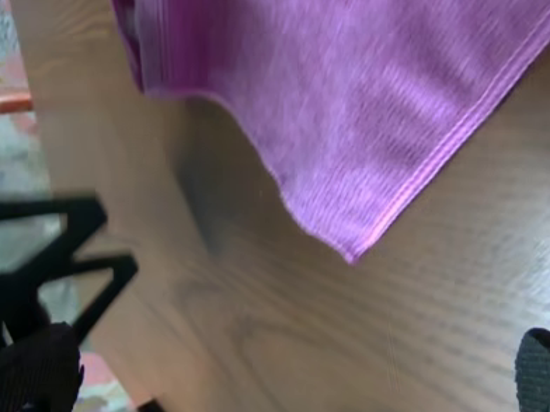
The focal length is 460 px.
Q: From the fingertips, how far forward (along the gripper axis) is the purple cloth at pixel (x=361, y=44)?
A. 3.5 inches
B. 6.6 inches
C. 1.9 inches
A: A
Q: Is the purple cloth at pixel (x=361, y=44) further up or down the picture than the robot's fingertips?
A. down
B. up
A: B
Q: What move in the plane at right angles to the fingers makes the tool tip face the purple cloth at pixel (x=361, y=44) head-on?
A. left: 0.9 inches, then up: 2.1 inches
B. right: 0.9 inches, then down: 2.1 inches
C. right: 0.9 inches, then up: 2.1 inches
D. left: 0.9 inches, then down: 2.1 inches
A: C
